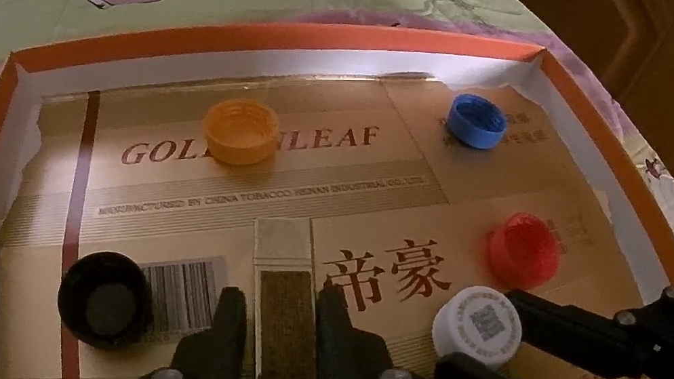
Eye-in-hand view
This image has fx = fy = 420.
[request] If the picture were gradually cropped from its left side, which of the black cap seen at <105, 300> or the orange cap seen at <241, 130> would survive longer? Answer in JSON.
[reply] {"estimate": "the orange cap"}
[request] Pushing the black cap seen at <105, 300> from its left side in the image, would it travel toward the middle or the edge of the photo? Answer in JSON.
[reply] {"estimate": "the middle"}
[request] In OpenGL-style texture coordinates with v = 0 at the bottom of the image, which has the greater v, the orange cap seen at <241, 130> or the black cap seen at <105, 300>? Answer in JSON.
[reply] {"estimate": "the orange cap"}
